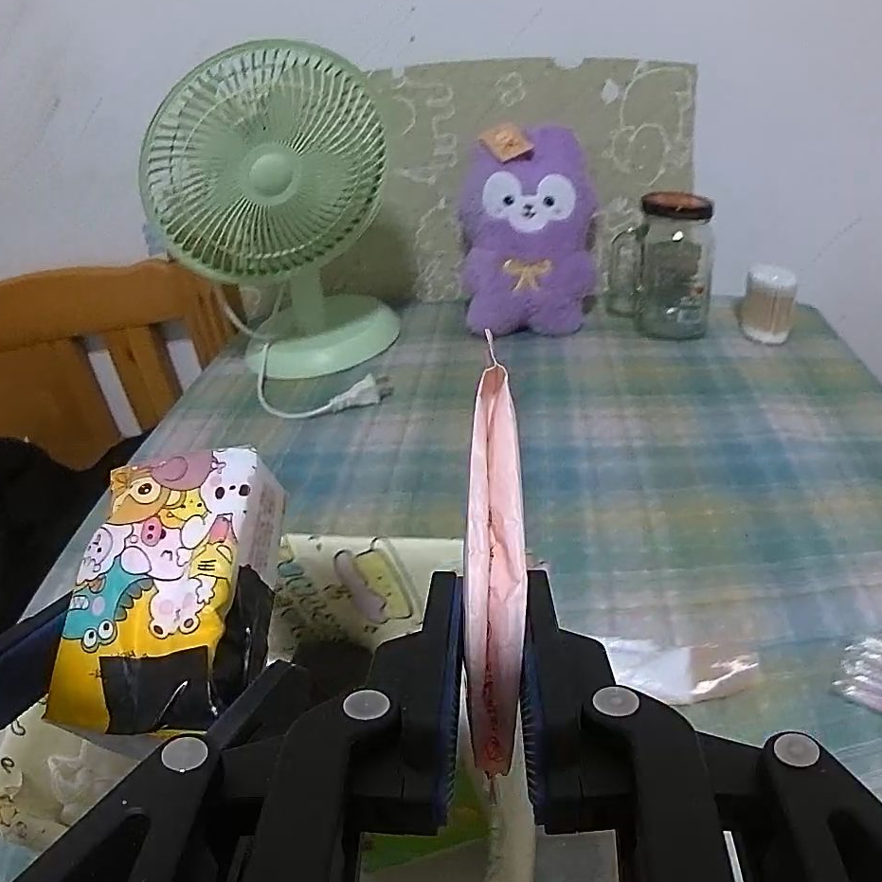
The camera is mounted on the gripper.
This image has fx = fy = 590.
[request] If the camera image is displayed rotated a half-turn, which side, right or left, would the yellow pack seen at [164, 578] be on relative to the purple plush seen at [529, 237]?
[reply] right
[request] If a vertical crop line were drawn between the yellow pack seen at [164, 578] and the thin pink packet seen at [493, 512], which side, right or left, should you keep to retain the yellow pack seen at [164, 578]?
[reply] left
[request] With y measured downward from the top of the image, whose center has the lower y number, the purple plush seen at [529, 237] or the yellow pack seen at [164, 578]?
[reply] the purple plush
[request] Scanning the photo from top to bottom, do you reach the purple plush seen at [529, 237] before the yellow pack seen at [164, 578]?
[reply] yes
